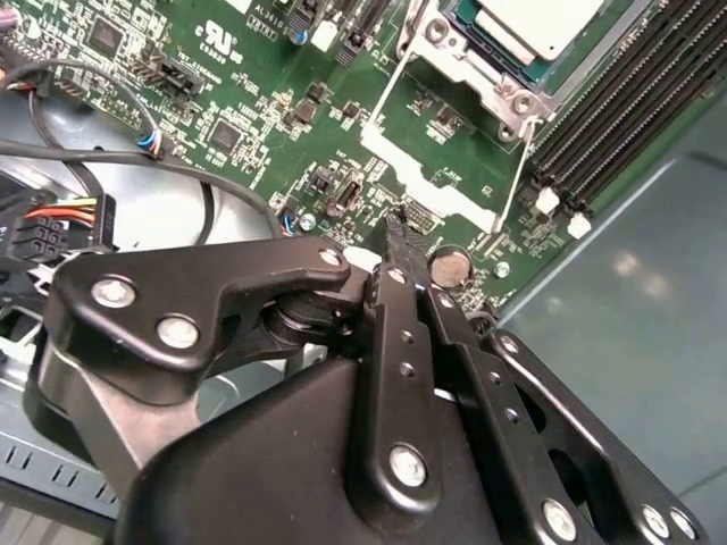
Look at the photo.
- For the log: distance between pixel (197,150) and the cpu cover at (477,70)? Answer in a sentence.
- The estimated distance from the cpu cover at (477,70) to pixel (197,150) is 12.5 centimetres.
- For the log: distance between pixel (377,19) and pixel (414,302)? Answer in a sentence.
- The estimated distance from pixel (414,302) to pixel (377,19) is 12.3 centimetres.
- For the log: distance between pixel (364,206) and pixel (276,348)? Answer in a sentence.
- The estimated distance from pixel (276,348) to pixel (364,206) is 11.7 centimetres.
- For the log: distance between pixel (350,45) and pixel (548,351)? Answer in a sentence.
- The estimated distance from pixel (548,351) to pixel (350,45) is 15.1 centimetres.
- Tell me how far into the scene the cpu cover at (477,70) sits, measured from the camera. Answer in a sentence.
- From the viewpoint of this photo, the cpu cover at (477,70) is 17.8 centimetres away.
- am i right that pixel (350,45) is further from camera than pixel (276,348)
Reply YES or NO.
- YES.
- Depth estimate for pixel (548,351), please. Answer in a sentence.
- Seen from the camera, pixel (548,351) lies at a depth of 19.9 centimetres.
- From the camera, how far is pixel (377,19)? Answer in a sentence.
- The camera sees pixel (377,19) at a depth of 17.4 centimetres.
